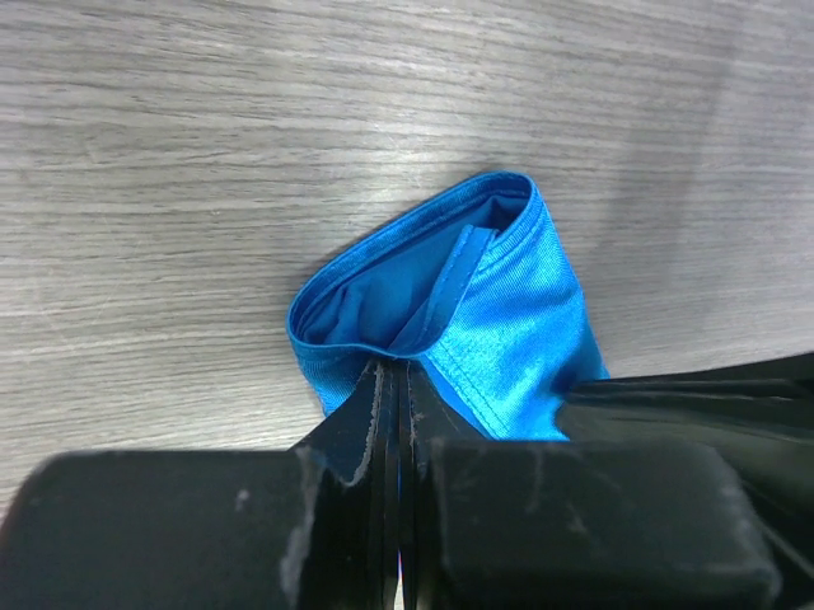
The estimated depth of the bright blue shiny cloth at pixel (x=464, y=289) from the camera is fifteen centimetres.
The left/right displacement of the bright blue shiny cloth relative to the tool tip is two centimetres right.
